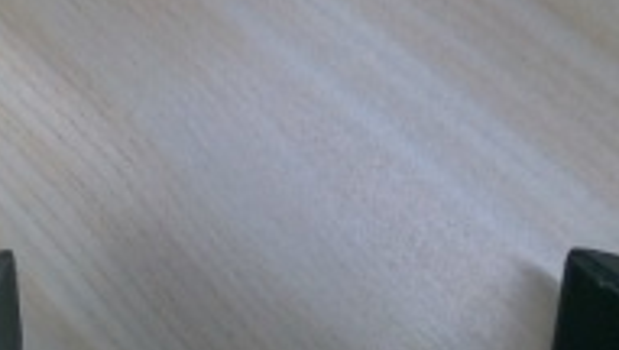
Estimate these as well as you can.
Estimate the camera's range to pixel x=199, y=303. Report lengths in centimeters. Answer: roughly 11.4 centimeters
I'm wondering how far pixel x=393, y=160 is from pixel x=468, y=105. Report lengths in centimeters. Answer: roughly 1.5 centimeters
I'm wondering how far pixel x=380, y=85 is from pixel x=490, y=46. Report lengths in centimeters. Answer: roughly 1.9 centimeters
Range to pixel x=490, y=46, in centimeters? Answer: roughly 12.3 centimeters
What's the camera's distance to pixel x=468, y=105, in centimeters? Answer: roughly 12.1 centimeters
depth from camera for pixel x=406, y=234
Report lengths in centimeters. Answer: roughly 11.6 centimeters
